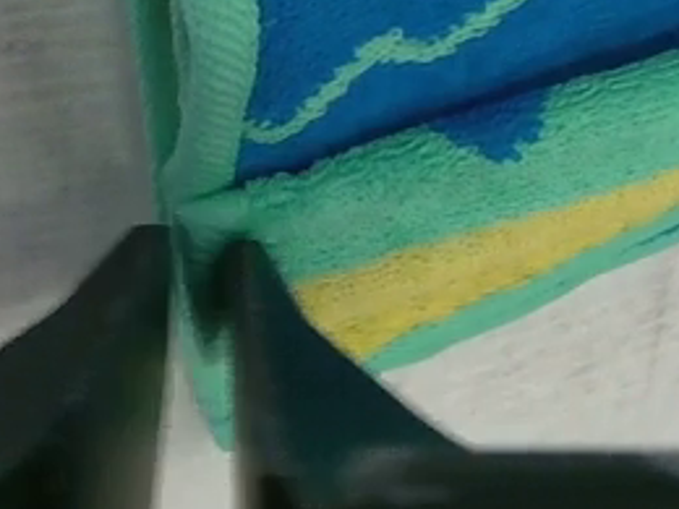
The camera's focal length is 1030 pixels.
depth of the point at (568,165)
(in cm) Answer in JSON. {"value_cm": 16.1}
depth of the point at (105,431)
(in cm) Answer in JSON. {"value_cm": 9.2}
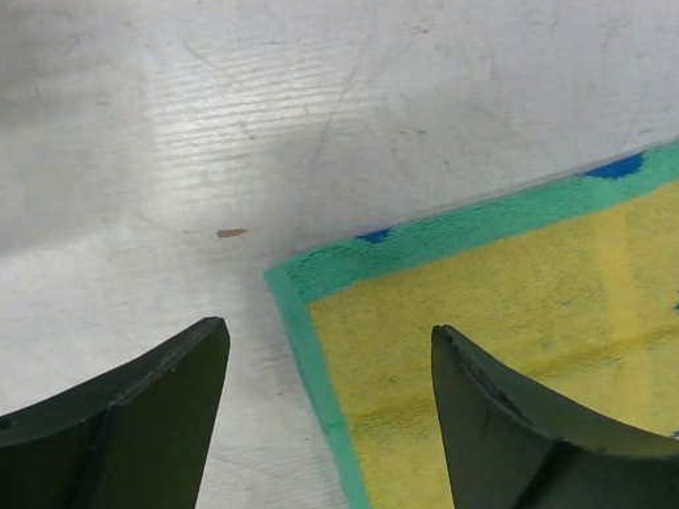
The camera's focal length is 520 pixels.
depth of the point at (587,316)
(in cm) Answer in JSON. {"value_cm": 23.8}
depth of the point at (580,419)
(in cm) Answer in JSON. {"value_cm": 7.8}
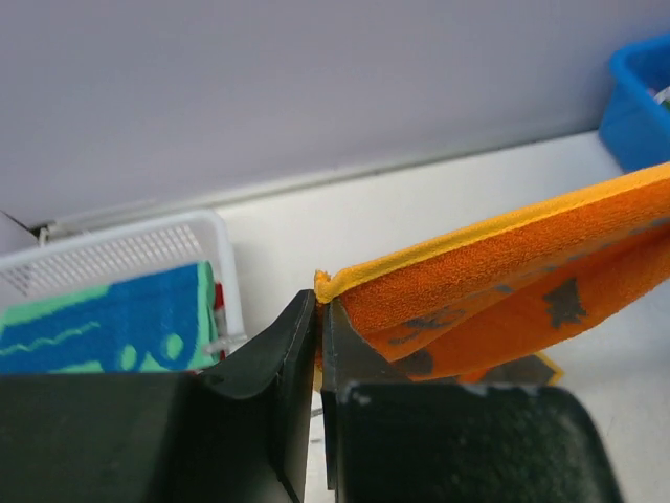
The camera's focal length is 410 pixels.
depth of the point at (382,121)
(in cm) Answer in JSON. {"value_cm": 59.8}
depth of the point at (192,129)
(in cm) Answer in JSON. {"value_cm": 55.9}
